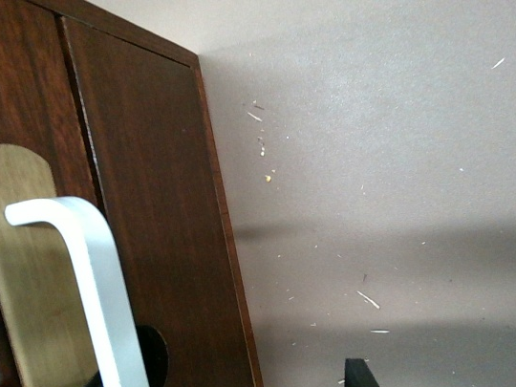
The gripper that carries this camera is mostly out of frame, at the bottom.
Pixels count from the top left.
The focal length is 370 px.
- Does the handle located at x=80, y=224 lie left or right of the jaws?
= left
